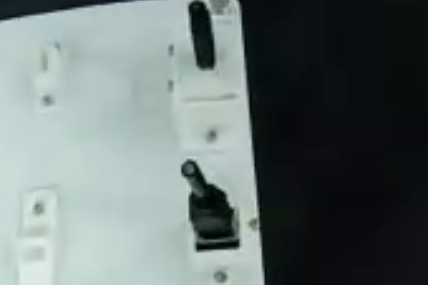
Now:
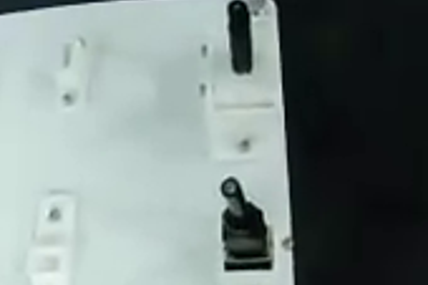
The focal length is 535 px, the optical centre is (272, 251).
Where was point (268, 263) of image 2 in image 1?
[235, 242]
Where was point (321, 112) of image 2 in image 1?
[283, 101]
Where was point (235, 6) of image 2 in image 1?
[195, 6]
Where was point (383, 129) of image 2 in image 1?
[344, 115]
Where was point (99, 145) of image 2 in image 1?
[77, 142]
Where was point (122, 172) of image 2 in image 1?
[99, 166]
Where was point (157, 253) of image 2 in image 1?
[134, 239]
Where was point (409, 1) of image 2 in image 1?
out of view
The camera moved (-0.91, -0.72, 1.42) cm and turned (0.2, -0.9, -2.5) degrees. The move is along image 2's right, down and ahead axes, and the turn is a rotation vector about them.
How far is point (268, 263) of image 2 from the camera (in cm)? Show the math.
Same point in image 1: (235, 242)
Lens distortion: small
Without the rotation = (235, 242) rotated by (-0.2, 0.9, 2.5) degrees = (244, 242)
Shift in x = 244 − 268 = -24 px
Pixels from centre = 244 − 272 = -28 px
Depth = (focal length × move right − pixels from centre × move ahead) ÷ shift = (535 × (-0.91) − (-28) × 1.42) ÷ (-24) = (-486.85 − (-39.76)) ÷ (-24) = -447.09 ÷ (-24) = 18.6 cm
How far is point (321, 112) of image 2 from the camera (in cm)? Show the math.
Same point in image 1: (283, 101)
Lens distortion: small
Without the rotation = (283, 101) rotated by (-0.2, 0.9, 2.5) degrees = (298, 104)
Shift in x = 298 − 321 = -23 px
Pixels from centre = 298 − 272 = 26 px
Depth = (focal length × move right − pixels from centre × move ahead) ÷ shift = (535 × (-0.91) − 26 × 1.42) ÷ (-23) = (-486.85 − 36.92) ÷ (-23) = -523.77 ÷ (-23) = 22.8 cm
